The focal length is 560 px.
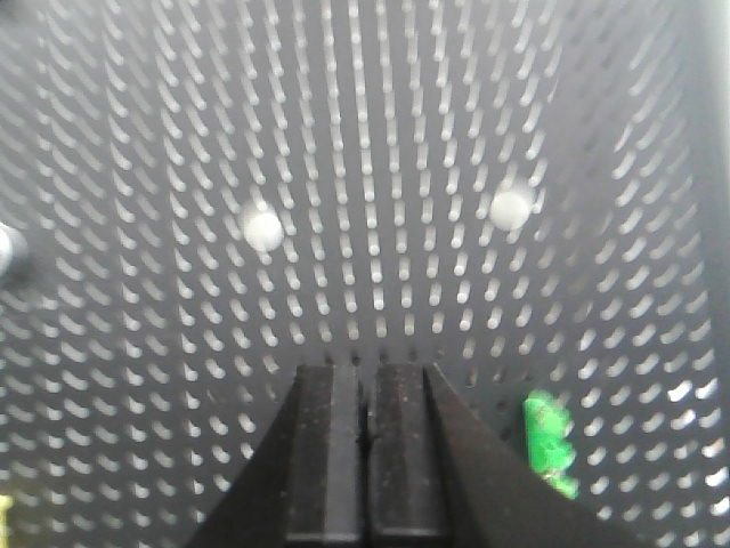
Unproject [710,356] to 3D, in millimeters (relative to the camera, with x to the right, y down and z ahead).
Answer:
(189, 54, 312)

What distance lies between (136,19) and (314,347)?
0.215 meters

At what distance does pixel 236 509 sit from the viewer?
0.229 ft

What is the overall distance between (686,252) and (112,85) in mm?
335

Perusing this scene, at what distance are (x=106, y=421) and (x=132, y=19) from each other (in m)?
0.231

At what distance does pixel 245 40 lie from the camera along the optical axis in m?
0.330

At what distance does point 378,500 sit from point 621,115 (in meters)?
0.306

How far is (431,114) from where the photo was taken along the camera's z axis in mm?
321

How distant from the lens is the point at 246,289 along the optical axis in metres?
0.320

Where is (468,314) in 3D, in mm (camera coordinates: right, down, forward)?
(58, 31, 311)

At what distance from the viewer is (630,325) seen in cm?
31.0

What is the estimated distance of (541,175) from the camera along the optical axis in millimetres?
315

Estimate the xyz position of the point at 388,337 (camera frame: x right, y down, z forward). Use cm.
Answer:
(1.4, 4.4, 31.3)

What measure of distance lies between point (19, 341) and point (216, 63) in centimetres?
19.5

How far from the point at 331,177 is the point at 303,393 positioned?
0.231 meters

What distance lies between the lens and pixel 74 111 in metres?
0.327

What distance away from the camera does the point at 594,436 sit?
0.308 metres

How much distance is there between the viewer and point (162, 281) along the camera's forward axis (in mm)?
323
